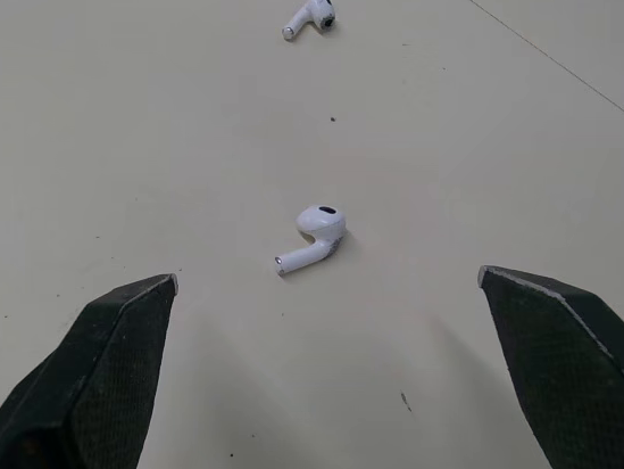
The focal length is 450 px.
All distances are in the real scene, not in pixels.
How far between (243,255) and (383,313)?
5.2 centimetres

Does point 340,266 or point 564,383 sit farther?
point 340,266

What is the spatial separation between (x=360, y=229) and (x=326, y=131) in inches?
1.95

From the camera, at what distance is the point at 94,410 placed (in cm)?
6.0

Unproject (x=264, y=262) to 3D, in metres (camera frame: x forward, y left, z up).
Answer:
(0.156, 0.017, -0.010)

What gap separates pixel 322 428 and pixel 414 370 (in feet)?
0.113

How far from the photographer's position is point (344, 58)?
218mm

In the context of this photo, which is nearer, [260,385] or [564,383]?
[564,383]

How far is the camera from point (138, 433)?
0.075 metres

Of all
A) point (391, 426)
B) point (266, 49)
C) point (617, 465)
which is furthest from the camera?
point (266, 49)

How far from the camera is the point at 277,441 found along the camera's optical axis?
124 mm

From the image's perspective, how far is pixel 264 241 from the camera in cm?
16.0

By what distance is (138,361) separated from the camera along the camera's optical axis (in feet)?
0.252

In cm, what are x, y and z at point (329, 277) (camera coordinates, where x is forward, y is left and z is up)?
(15.6, -0.6, -1.5)

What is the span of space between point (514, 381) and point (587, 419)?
23 millimetres

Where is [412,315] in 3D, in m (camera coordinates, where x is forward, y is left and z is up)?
(0.152, -0.034, -0.028)

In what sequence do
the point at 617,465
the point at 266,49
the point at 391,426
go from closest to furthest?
the point at 617,465, the point at 391,426, the point at 266,49

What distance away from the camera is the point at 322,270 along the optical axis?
15.7cm

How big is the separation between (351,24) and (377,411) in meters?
0.188

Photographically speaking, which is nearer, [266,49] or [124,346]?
[124,346]

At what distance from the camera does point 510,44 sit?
0.244m

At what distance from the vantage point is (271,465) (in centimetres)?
12.0

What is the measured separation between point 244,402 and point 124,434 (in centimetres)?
6.2
